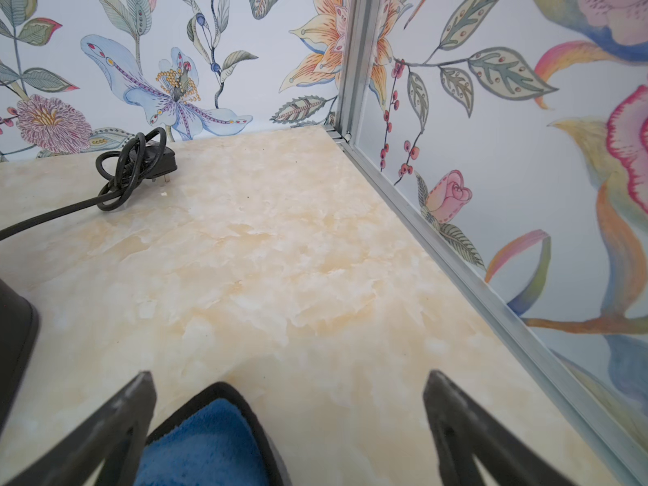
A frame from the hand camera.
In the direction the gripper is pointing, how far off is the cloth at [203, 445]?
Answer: 13 millimeters.
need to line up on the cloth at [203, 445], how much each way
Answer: Left: 42 millimeters, then down: 57 millimeters.
